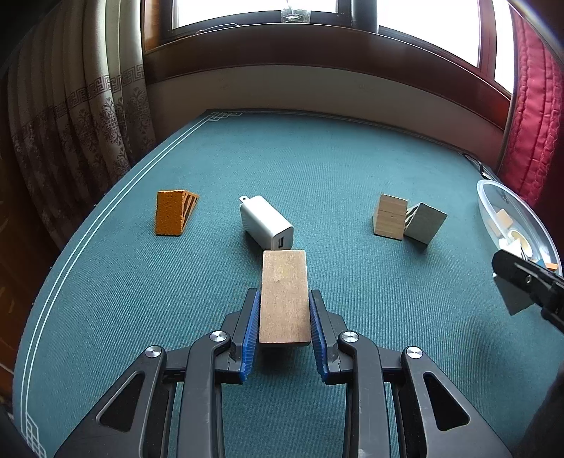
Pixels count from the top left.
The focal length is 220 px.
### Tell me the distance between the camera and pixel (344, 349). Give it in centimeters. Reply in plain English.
From the look of it, pixel (344, 349) is 7.3 centimetres from the camera.

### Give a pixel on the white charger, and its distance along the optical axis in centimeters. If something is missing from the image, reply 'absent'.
(266, 222), 15.1 centimetres

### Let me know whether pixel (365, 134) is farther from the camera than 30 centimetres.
Yes

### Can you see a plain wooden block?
Yes

